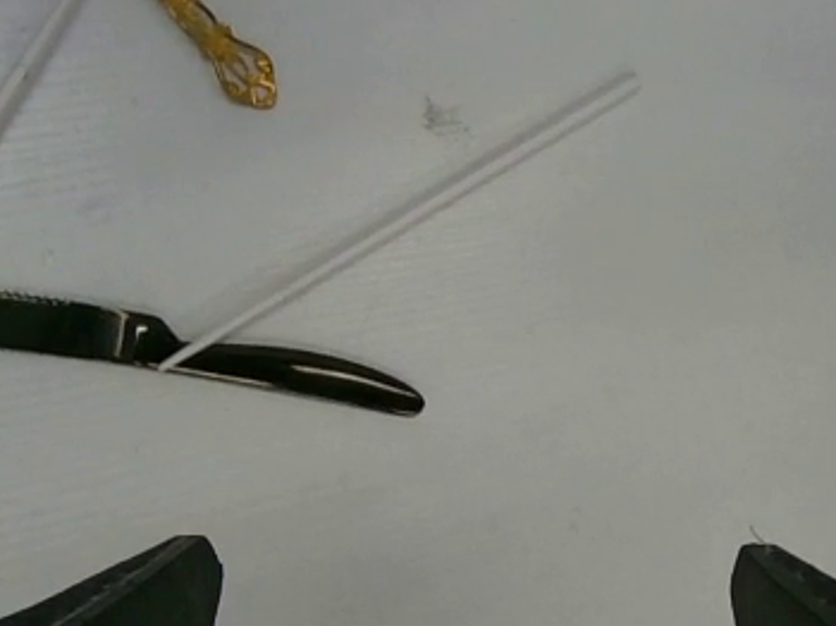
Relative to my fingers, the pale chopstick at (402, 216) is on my left.
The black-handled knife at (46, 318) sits 9.0 inches from the gripper's fingertips.
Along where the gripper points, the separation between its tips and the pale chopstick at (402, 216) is 8.7 inches.
